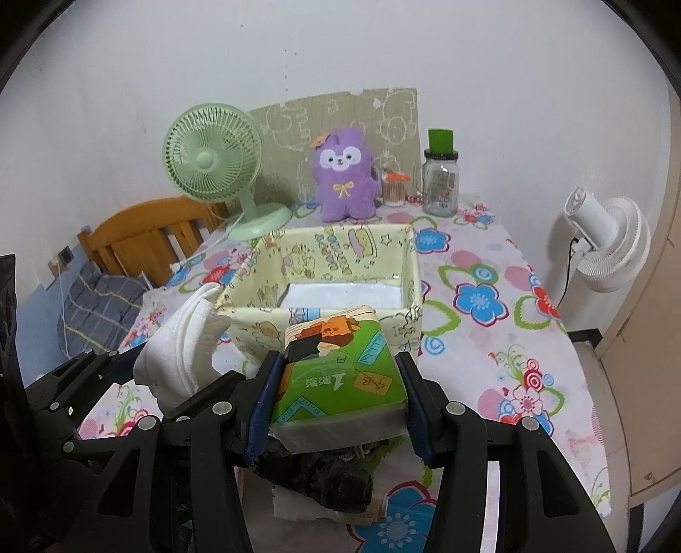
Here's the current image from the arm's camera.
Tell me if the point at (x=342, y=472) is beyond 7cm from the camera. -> yep
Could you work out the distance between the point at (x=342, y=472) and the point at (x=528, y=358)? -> 24cm
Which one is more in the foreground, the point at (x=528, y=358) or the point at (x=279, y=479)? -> the point at (x=279, y=479)
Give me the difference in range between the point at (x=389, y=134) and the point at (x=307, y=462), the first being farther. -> 37cm
